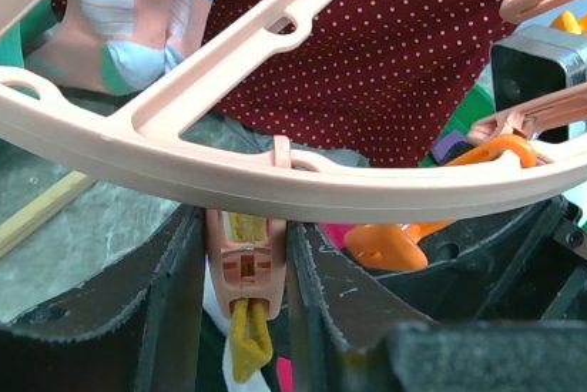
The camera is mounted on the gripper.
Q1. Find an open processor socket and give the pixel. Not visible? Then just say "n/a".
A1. n/a

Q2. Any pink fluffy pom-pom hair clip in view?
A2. nope

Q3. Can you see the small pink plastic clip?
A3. yep

